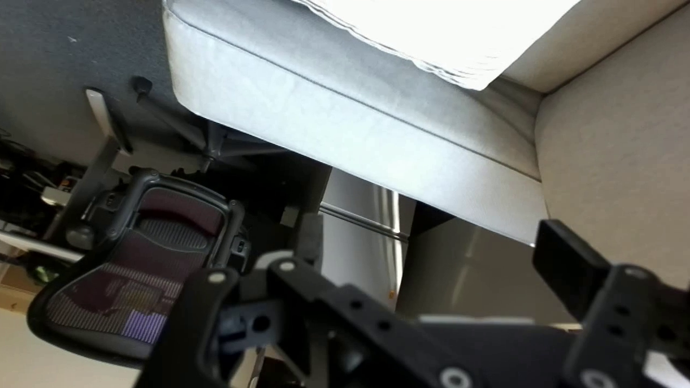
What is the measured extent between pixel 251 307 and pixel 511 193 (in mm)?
645

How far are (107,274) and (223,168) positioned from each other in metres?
0.81

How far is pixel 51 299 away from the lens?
1.20m

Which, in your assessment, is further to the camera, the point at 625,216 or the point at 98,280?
the point at 98,280

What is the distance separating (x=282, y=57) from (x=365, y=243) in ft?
3.33

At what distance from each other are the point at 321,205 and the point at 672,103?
3.697 feet

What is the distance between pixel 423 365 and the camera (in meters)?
0.07

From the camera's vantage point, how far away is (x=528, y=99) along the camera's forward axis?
0.63 m

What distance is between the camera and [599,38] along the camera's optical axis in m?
0.50

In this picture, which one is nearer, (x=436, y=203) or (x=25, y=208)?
(x=436, y=203)

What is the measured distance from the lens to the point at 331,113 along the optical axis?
0.60 m

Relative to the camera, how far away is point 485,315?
0.99 meters

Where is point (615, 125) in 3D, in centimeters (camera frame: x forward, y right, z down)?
(48.2, 32.9, -8.4)

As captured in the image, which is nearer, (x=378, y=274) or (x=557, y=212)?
(x=557, y=212)

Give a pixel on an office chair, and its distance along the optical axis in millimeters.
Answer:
[160, 237], 1391 millimeters

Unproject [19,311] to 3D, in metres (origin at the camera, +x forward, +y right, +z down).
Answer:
(2.805, -2.281, 0.822)

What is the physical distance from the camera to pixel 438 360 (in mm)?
72

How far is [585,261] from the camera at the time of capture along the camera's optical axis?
126mm
